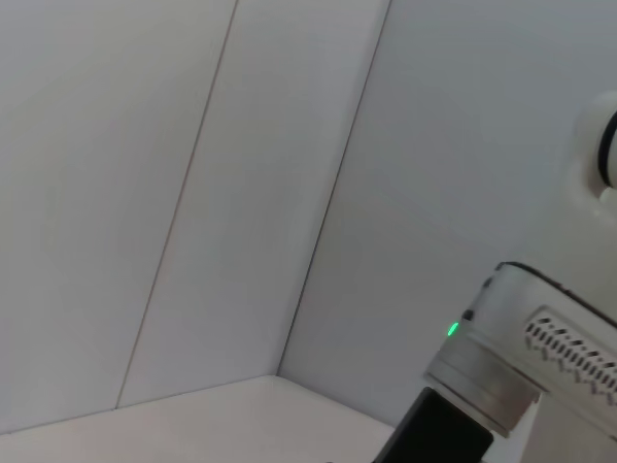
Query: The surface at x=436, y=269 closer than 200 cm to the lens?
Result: Yes.
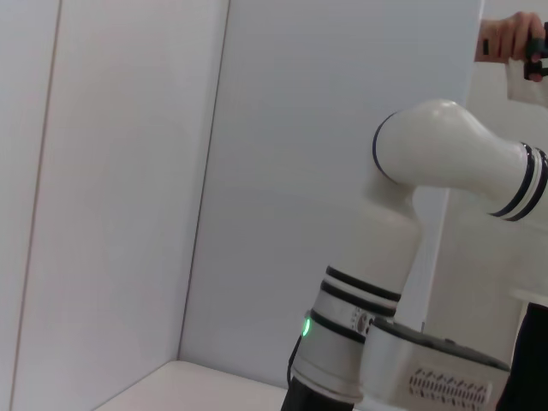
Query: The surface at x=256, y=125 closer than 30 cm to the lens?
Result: No.
